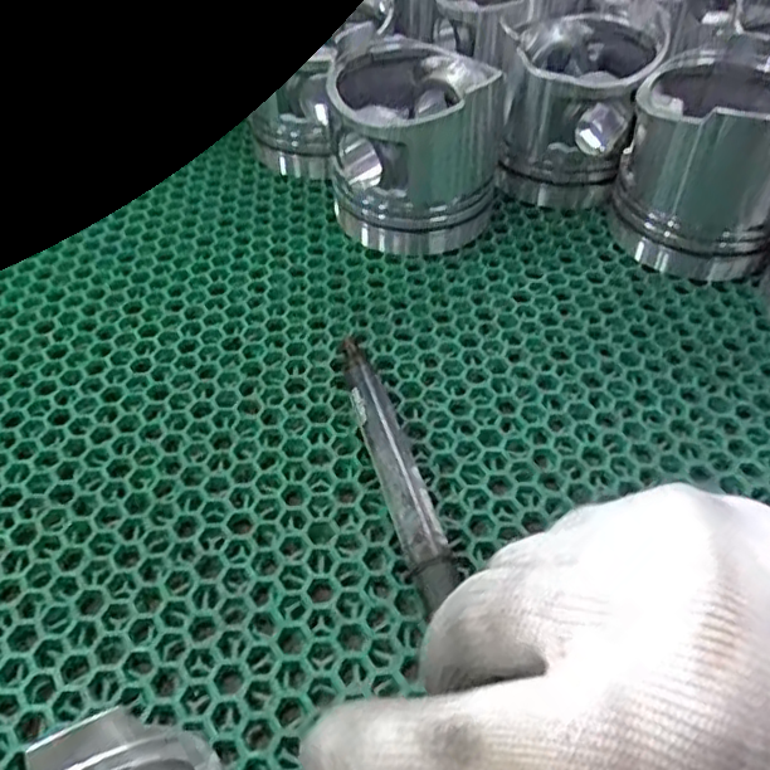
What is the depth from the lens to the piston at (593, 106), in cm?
43.6
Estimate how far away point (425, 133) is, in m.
0.362
